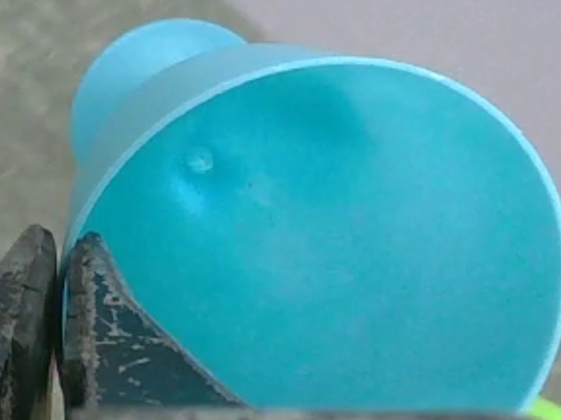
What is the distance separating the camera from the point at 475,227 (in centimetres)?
16.9

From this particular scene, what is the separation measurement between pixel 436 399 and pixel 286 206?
0.06 m

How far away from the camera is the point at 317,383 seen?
0.587 ft

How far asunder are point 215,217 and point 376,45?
49.8cm

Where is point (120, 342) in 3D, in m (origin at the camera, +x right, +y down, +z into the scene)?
(-0.018, 0.015, 0.094)

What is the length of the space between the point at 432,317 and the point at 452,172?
0.092 ft

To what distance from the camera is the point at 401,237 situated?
0.18 m

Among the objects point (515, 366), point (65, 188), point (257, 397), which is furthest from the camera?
point (65, 188)

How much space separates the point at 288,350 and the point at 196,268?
0.091 feet

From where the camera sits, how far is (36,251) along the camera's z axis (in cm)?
12.6

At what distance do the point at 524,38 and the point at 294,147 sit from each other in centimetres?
48.0

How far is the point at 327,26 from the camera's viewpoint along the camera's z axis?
0.68 meters

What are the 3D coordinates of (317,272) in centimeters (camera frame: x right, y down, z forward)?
(0.7, 1.4, 19.5)

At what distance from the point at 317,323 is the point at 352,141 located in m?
0.04

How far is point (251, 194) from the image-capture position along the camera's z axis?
206 millimetres

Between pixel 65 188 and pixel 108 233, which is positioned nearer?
pixel 108 233

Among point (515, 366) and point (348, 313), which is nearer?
point (515, 366)

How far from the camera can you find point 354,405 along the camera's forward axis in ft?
0.58

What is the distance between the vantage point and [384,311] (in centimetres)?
18.2

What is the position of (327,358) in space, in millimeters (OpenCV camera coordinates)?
(9, 30, 183)

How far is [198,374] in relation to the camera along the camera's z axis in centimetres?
8.8

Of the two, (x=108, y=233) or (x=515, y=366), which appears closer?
(x=515, y=366)

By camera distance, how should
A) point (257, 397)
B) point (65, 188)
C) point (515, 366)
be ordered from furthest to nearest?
point (65, 188) → point (257, 397) → point (515, 366)
